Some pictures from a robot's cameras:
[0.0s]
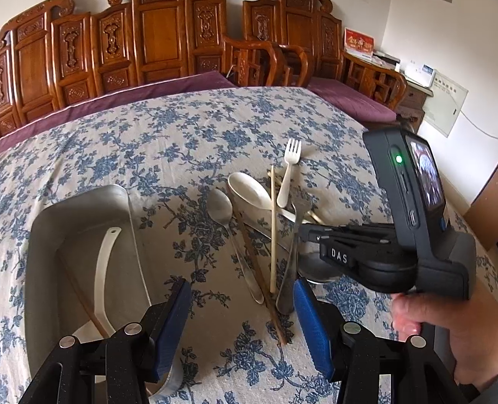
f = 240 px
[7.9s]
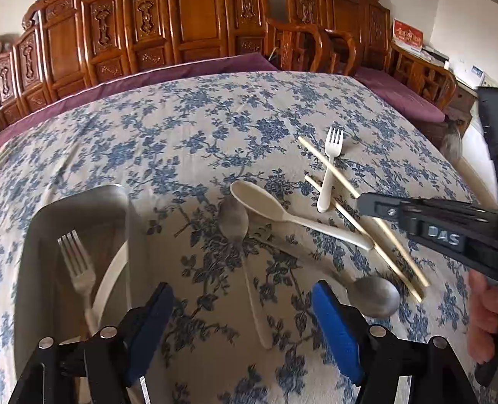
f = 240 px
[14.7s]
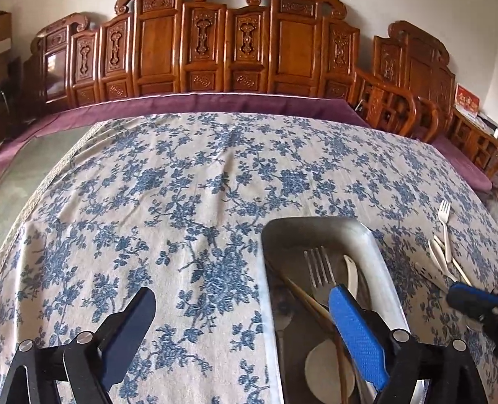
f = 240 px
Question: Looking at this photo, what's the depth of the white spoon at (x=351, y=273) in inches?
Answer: 9.0

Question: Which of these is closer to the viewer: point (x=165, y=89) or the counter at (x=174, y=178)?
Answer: counter at (x=174, y=178)

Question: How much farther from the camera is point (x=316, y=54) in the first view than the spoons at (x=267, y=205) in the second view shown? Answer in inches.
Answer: 40.3

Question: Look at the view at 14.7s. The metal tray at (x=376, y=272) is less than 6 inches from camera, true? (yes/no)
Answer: no

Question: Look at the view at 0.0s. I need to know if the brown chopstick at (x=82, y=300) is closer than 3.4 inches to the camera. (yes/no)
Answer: no

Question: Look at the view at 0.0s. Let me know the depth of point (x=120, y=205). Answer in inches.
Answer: 9.3

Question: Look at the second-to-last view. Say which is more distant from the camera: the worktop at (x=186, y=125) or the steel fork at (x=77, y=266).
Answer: worktop

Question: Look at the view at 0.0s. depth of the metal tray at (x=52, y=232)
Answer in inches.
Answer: 7.9

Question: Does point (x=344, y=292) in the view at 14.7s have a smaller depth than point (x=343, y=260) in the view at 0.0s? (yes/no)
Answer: yes

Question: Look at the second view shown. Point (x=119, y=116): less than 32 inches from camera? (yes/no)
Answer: yes

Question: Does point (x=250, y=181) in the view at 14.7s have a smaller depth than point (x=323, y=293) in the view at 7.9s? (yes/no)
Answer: no

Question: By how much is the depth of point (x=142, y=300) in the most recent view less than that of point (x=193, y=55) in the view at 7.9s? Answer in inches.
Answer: 35.0

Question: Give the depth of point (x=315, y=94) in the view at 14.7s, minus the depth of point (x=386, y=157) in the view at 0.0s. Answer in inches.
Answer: 39.7

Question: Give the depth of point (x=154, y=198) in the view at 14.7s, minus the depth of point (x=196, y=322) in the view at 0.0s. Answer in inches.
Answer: 5.5

